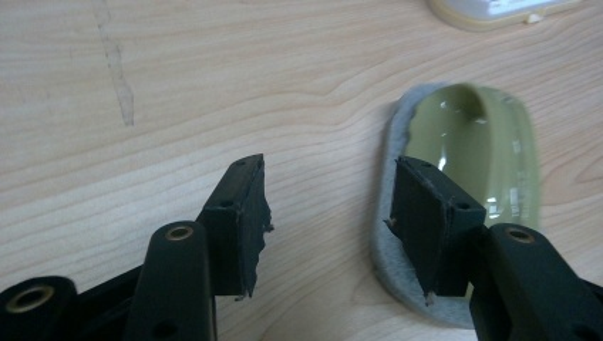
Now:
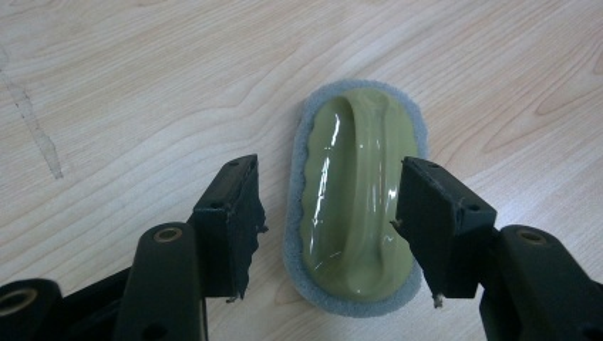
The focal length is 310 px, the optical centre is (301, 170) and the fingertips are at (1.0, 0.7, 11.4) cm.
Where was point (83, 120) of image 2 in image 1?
[168, 78]
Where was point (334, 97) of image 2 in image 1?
[440, 89]
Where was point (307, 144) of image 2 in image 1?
[409, 129]
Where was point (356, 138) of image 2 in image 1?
[489, 121]
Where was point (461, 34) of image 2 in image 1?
[541, 76]
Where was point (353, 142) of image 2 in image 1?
[478, 128]
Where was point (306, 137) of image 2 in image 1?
[406, 123]
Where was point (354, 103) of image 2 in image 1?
[475, 86]
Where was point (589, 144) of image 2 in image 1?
out of view
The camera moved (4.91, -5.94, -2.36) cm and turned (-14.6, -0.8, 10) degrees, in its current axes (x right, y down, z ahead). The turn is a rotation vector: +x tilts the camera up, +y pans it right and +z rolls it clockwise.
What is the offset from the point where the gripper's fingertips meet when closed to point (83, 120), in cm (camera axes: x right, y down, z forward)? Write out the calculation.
Same point in image 1: (168, 78)
Lens distortion: small
With the camera's turn undone = (168, 78) rotated by (14.6, 0.8, -10) degrees = (137, 13)
Parallax in y = 13 - 120 = -107 px
Pixels from centre = 13 - 170 = -157 px
Depth = (focal length * move down - pixels from centre * move ahead) / parallax = (310 * (-5.94) - (-157) * (-2.36)) / (-107) = (-1841.4 - 370.52) / (-107) = -2211.92 / (-107) = 20.7 cm
Right of the camera ≈ -14.8 cm
Down from the camera ≈ -3.4 cm
Offset = (right, down, depth) - fingertips = (-14.8, -3.4, 20.7) - (1.0, 0.7, 11.4) = (-15.8, -4.1, 9.3) cm
If I closed now, would that point be between the fingertips? no
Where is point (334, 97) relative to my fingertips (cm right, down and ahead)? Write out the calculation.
Same point in image 1: (440, 89)
Lens distortion: small
With the camera's turn undone = (440, 89) rotated by (14.6, 0.8, -10) degrees = (437, -32)
Parallax in y = -32 - 97 = -129 px
Pixels from centre = -32 - 170 = -202 px
Depth = (focal length * move down - pixels from centre * move ahead) / parallax = (310 * (-5.94) - (-202) * (-2.36)) / (-129) = (-1841.4 - 476.72) / (-129) = -2318.12 / (-129) = 18.0 cm
Right of the camera = (x - centre x) * depth / focal length = (334 - 301) * 18.0 / 310 = 1.9 cm
Down from the camera = (y - centre y) * depth / focal length = (97 - 170) * 18.0 / 310 = -4.2 cm
Offset = (right, down, depth) - fingertips = (1.9, -4.2, 18.0) - (1.0, 0.7, 11.4) = (0.9, -4.9, 6.6) cm
If I closed now, would that point be between the fingertips? no
